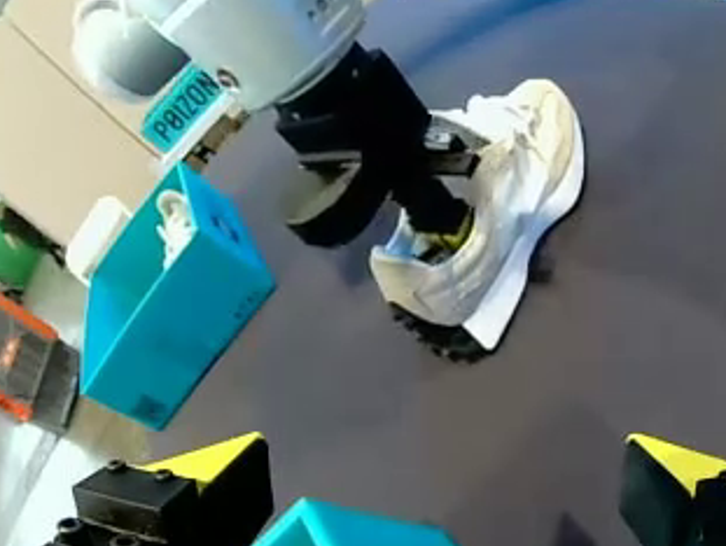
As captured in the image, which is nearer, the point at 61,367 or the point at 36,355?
the point at 36,355

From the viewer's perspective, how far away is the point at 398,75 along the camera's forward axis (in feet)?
0.96

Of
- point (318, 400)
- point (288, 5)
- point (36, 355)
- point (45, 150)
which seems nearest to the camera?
point (288, 5)

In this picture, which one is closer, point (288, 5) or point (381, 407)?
point (288, 5)

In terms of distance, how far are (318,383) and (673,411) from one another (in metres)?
0.35

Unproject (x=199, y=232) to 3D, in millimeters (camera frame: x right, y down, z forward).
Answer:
(-205, -49, 590)

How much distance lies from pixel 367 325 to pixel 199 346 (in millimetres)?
276

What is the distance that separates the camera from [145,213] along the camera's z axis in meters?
0.88

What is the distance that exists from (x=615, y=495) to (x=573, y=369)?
10.4 cm

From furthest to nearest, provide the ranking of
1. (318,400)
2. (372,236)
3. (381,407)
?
1. (372,236)
2. (318,400)
3. (381,407)

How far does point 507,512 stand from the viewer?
31.6 cm

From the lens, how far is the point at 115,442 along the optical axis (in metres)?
2.60

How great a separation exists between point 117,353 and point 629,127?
0.67 metres

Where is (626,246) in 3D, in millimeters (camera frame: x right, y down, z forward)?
(214, -21, 362)

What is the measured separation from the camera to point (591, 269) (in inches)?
14.71

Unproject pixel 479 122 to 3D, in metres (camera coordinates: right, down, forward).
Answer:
(0.098, -0.130, 0.402)

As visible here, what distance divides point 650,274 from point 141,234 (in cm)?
86.6

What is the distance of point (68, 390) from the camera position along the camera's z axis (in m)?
3.48

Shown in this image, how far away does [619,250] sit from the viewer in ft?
1.20

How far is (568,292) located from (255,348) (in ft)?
1.32

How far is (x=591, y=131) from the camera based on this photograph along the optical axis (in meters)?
0.45

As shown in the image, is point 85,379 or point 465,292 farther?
point 85,379

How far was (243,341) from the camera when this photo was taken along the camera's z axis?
2.142ft
